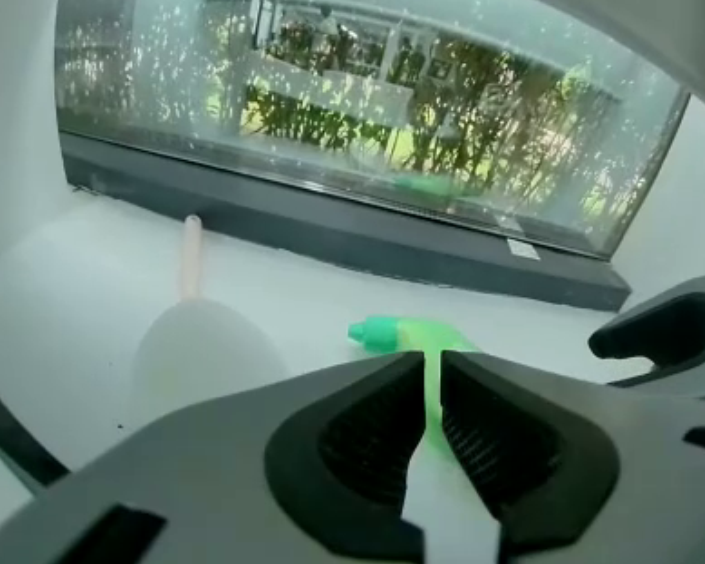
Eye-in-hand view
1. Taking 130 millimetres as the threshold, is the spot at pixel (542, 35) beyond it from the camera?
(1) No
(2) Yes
(2) Yes
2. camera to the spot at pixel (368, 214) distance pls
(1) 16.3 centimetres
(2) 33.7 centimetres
(2) 33.7 centimetres
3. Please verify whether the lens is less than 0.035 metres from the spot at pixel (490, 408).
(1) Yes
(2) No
(2) No
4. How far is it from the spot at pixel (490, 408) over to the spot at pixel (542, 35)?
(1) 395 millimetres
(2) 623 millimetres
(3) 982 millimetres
(1) 395 millimetres
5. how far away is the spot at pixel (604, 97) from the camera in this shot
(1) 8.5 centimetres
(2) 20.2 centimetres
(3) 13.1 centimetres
(2) 20.2 centimetres
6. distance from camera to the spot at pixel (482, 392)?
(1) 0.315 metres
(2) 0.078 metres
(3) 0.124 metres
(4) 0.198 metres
(2) 0.078 metres
